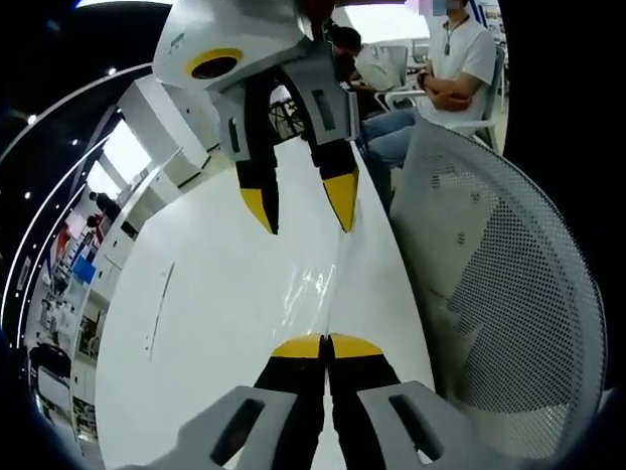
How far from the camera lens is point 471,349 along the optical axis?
161 millimetres

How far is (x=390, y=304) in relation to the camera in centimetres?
25.4

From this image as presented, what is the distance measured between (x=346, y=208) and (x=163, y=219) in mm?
1003

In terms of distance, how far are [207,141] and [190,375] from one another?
16.760ft

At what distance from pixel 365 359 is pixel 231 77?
0.535ft

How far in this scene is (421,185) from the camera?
0.257 metres

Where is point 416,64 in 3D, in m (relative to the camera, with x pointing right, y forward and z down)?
(1.692, 2.393, -2.865)

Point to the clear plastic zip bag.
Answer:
[315, 293]

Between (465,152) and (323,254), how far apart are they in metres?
0.258

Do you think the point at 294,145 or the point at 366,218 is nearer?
the point at 366,218

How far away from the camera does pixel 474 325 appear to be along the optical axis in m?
0.166

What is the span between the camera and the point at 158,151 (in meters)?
3.026

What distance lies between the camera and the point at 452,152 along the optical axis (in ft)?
0.628

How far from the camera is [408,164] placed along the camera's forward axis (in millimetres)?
278

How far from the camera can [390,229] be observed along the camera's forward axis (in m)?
0.326

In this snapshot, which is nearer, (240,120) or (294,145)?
(240,120)

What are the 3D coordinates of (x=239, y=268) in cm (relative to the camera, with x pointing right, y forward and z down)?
(-15.0, 40.9, 6.7)

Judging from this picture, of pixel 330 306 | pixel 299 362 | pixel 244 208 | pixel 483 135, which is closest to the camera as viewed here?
pixel 299 362
